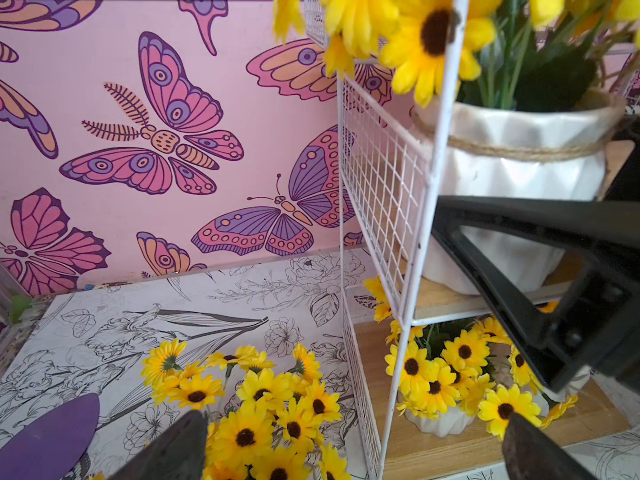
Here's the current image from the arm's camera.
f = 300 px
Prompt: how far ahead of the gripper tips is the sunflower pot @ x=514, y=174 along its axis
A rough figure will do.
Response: 2 inches.

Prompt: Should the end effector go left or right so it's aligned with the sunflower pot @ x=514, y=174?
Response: I'd say right.

